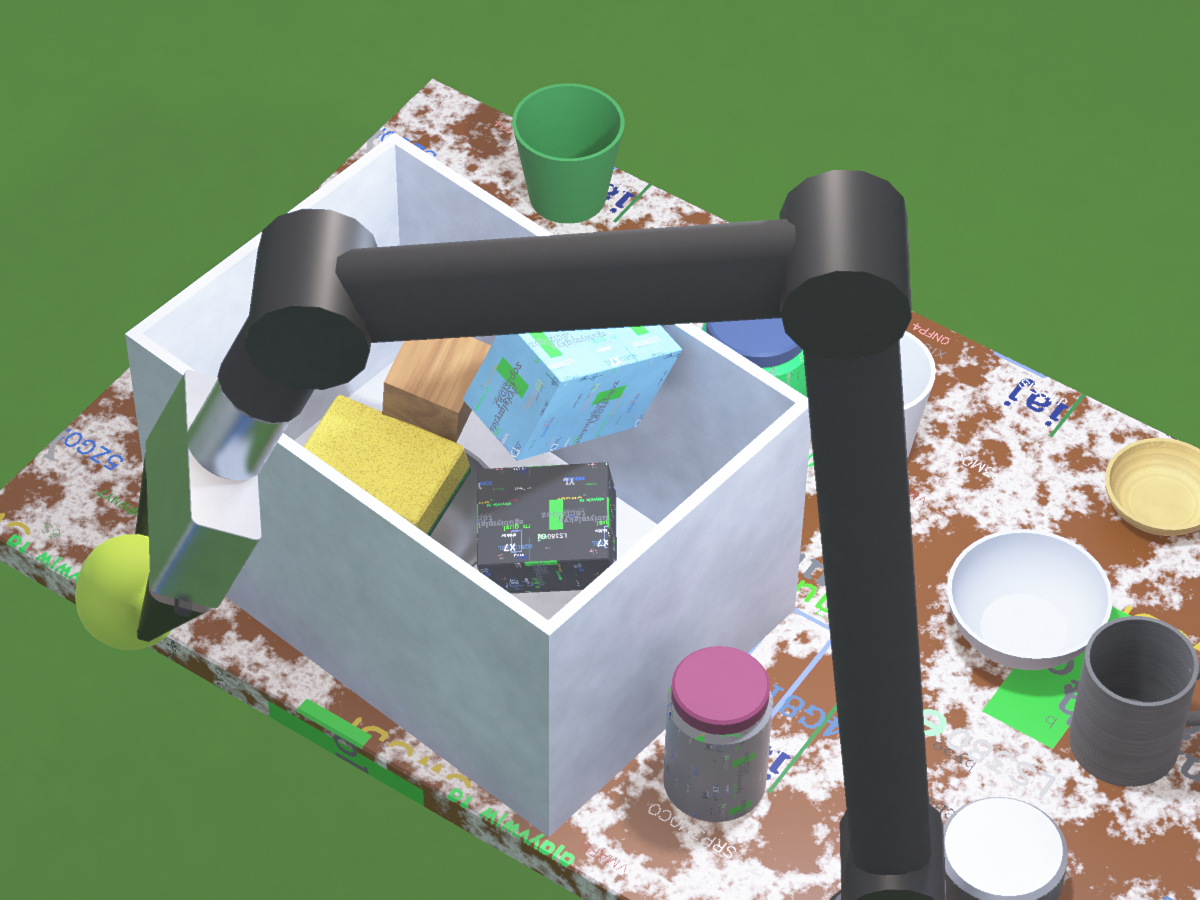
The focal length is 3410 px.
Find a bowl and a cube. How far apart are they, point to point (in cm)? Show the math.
Bowl: pixel (1028, 598), depth ≈ 241.4 cm
Cube: pixel (433, 383), depth ≈ 236.4 cm
Gap in the image plane ≈ 44.5 cm
Depth gap = 241.4 − 236.4 = 5.0 cm
Total distance = √(gap in the image plane² + depth gap²) = √(44.5² + 5.0²) = 44.8 cm
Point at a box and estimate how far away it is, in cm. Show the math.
Location: (569, 385)
Edge pixels: (464, 400), (658, 388)
Size in pixels = √((658 − 464)² + (400 − 388)²) = 194 px
Actual size ≈ 13.4 cm
Distance from the camera = focal length × actual size / size in pixels = 3410 × 13.4 / 194 = 235.5 cm
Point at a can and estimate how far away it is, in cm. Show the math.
Location: (1003, 852)
Edge pixels: (944, 848), (1066, 848)
Size in pixels = 1066 − 944 = 122 px
Actual size ≈ 8.0 cm
Distance from the camera = focal length × actual size / size in pixels = 3410 × 8.0 / 122 = 223.6 cm
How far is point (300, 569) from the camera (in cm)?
230.3
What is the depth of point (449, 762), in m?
2.32
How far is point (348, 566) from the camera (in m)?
2.25
